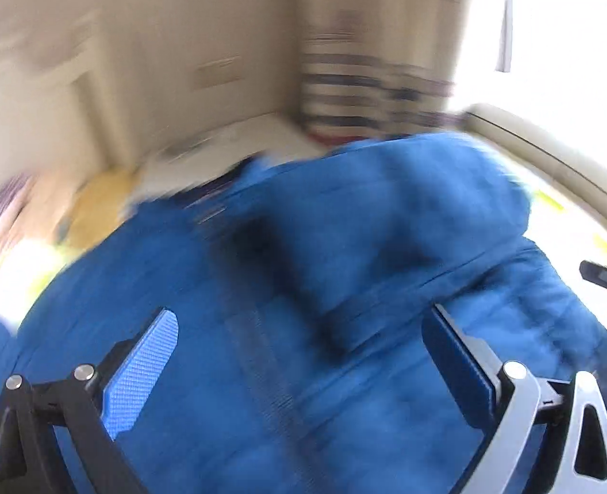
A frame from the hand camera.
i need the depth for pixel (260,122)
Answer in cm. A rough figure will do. Approximately 95 cm.
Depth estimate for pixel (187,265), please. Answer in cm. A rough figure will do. It's roughly 28 cm from the lens.
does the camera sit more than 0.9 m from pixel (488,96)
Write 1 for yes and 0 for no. 0
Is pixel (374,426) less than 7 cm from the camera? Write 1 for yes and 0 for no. 0
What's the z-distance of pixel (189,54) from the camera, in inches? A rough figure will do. The depth is 31 in.
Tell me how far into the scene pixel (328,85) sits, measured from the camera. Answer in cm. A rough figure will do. The depth is 75 cm.
